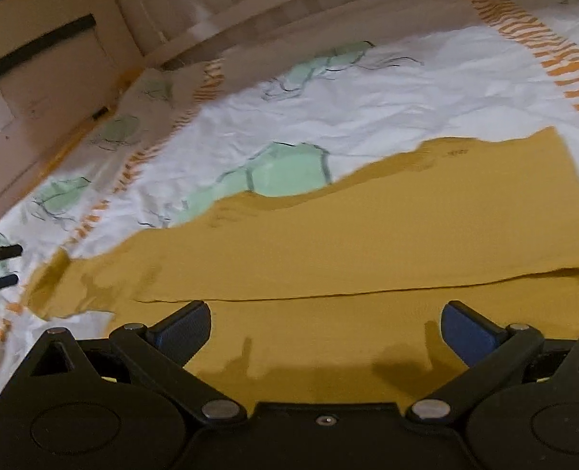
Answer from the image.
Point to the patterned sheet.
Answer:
<419, 91>
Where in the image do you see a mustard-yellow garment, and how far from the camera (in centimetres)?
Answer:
<371, 224>, 26 centimeters
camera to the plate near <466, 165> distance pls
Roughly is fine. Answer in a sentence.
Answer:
I can't find the plate in this picture.
